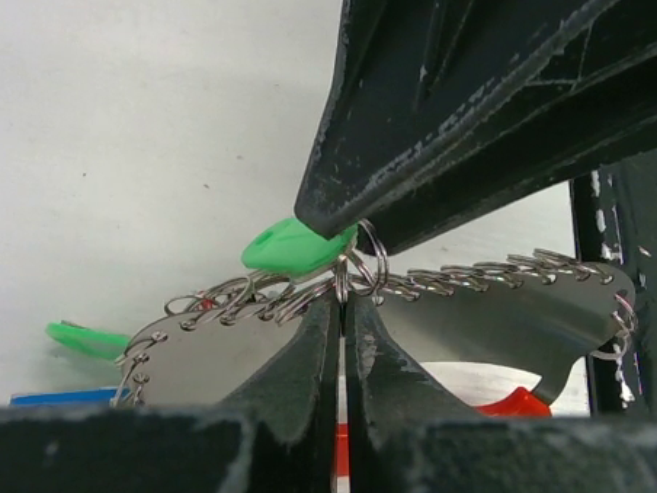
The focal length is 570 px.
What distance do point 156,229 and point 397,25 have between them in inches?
6.25

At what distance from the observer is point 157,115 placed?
0.257 metres

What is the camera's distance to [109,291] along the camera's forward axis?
21.9 cm

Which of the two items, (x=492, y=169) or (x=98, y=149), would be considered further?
(x=98, y=149)

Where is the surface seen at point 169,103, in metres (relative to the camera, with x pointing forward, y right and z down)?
(0.260, -0.073, -0.065)

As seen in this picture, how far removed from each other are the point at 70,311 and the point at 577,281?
17.7cm

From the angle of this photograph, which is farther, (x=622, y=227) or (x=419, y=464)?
(x=622, y=227)

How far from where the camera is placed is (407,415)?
2.86 inches

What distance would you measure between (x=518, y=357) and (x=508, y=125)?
10.7cm

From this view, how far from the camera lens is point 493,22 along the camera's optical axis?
0.274ft

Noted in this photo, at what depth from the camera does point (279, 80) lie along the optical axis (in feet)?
0.906

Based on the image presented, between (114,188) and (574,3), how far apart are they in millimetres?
207

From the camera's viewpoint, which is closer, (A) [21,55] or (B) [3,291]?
(B) [3,291]

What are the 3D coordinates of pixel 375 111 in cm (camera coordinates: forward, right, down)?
(10.3, 0.9, -2.5)

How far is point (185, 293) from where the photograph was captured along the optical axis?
224 millimetres

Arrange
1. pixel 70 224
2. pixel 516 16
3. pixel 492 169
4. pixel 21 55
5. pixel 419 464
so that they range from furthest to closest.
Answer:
pixel 21 55, pixel 70 224, pixel 492 169, pixel 516 16, pixel 419 464

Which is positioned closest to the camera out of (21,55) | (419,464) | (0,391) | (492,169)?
(419,464)

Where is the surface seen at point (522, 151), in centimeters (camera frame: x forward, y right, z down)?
(10.1, 3.5, -1.7)

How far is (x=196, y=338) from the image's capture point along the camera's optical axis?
6.79 inches

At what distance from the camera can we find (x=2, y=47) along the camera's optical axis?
259 millimetres

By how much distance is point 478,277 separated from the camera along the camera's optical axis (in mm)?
170

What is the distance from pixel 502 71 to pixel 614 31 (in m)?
0.015

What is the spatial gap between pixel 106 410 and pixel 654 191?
0.310 m
